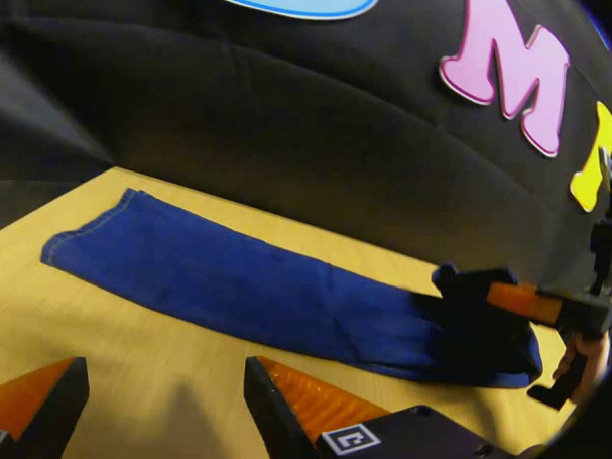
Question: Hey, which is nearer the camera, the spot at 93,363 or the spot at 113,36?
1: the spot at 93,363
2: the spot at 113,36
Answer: 1

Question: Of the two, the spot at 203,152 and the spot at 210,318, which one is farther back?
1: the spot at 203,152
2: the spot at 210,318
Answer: 1

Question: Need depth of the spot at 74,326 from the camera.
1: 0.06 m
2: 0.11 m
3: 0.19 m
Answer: 3

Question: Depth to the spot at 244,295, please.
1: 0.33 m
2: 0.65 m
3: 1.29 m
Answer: 1

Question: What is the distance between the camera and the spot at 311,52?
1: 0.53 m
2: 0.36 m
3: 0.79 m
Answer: 2

